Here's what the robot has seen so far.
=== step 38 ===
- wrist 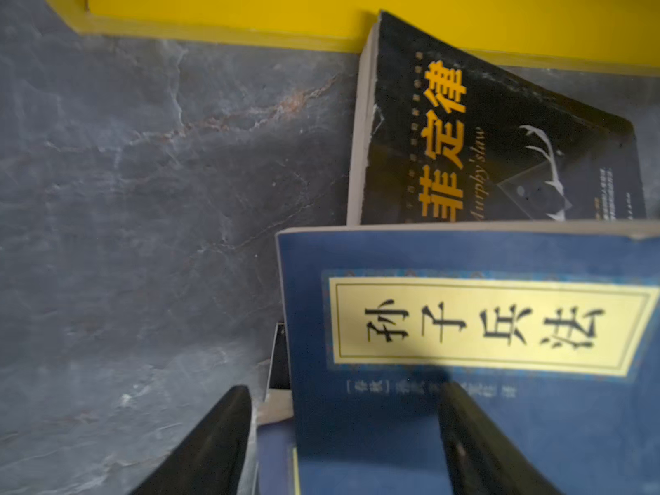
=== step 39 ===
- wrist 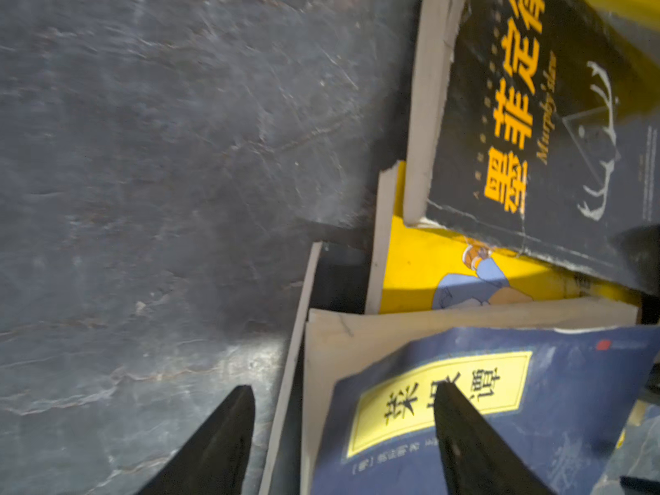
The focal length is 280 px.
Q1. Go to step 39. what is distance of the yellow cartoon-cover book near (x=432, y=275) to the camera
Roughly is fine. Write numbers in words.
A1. Thirteen centimetres.

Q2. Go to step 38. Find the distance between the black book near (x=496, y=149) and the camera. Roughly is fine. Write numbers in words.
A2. Sixteen centimetres.

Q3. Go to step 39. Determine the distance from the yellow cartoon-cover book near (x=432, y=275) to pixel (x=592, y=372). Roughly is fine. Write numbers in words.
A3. Ten centimetres.

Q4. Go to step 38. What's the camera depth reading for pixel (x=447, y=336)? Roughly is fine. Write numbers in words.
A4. Nine centimetres.

